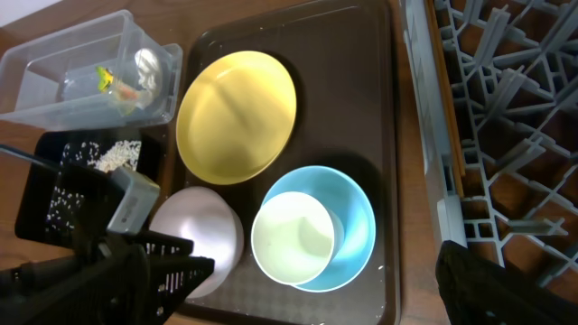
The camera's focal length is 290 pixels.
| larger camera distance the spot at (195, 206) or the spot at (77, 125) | the spot at (77, 125) |
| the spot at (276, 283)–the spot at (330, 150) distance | 164 millimeters |
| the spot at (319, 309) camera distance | 309 millimeters |
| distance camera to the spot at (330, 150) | 342 millimeters |
